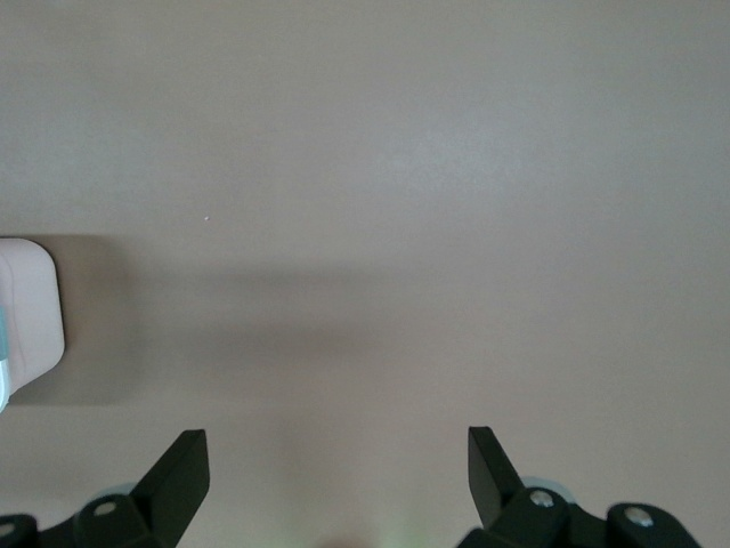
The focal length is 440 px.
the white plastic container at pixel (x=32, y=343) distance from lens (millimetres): 567
